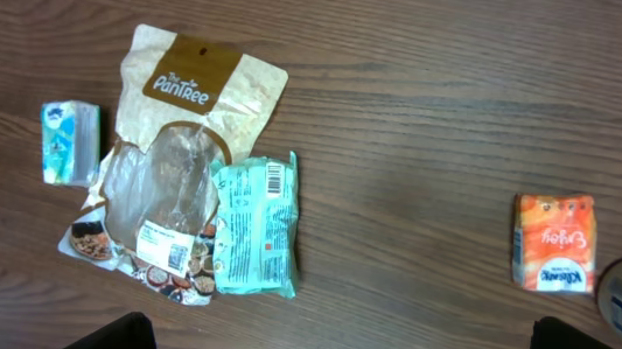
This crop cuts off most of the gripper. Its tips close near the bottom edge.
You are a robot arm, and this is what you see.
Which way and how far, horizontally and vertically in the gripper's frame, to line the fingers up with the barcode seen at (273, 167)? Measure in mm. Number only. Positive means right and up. -68, -41
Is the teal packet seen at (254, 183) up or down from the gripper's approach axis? down
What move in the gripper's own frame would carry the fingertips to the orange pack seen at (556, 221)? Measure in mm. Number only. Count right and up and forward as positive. 151, -63, 177
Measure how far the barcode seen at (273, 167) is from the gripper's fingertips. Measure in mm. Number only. 245
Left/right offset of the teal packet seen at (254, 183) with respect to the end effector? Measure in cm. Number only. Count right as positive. -8.4
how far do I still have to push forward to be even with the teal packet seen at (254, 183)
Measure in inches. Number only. 8.9
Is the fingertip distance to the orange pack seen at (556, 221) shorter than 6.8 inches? No
